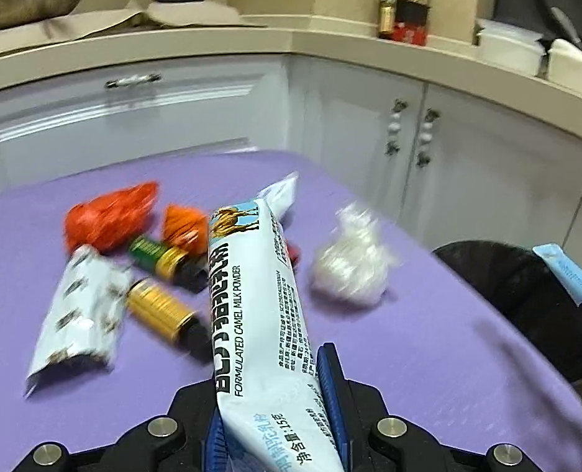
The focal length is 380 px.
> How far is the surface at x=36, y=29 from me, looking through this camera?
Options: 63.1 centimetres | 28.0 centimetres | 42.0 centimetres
63.1 centimetres
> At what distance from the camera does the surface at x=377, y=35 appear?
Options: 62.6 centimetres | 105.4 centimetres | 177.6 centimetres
105.4 centimetres
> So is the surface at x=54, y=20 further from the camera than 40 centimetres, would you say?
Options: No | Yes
Yes
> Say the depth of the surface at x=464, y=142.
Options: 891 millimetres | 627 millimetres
627 millimetres
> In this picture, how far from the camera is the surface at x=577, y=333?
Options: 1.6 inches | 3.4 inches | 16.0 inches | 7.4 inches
16.0 inches
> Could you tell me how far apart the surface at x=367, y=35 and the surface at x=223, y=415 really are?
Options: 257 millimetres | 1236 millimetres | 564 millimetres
1236 millimetres
